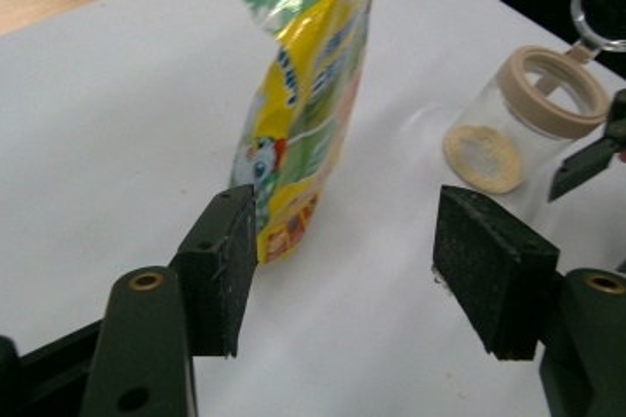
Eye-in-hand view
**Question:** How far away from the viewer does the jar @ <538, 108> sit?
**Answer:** The depth is 25.4 cm.

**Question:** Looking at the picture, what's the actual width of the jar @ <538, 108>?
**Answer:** The jar @ <538, 108>: about 7.2 cm.

